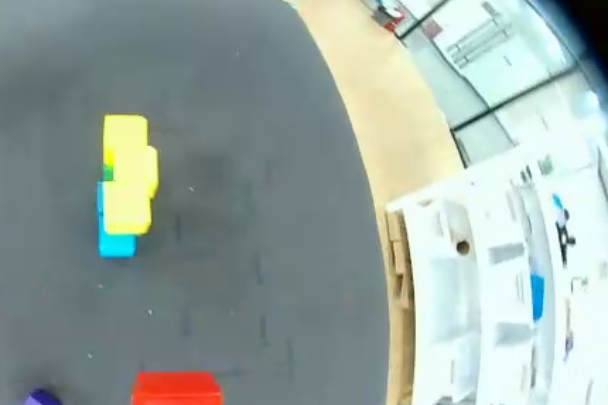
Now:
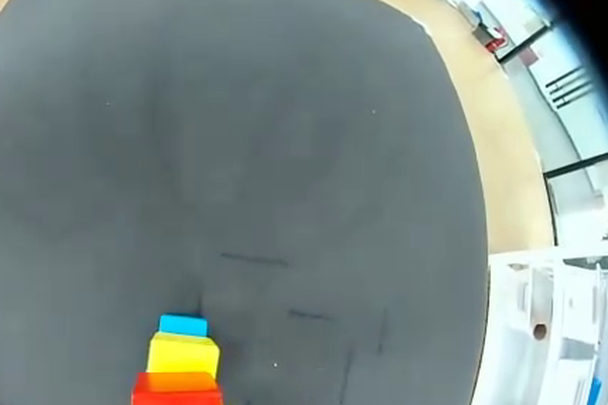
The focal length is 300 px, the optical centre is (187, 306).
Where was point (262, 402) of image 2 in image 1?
[190, 218]
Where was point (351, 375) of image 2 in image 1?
[255, 201]
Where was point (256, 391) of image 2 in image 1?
[184, 210]
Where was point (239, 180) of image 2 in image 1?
[152, 95]
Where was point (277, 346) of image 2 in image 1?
[192, 179]
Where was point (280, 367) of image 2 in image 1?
[198, 193]
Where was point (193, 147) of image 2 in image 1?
[121, 81]
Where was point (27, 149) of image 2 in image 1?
[9, 92]
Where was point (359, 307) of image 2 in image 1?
[247, 158]
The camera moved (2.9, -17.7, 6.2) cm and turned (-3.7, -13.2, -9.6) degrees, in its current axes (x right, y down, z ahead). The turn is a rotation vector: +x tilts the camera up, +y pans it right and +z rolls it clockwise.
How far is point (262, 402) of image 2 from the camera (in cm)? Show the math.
Match in image 1: (190, 218)
Lens distortion: too large to triangulate
Depth by eye ≈ 22.0 cm
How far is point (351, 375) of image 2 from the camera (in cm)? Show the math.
Match in image 1: (255, 201)
Lens distortion: too large to triangulate
Depth by eye ≈ 22.0 cm
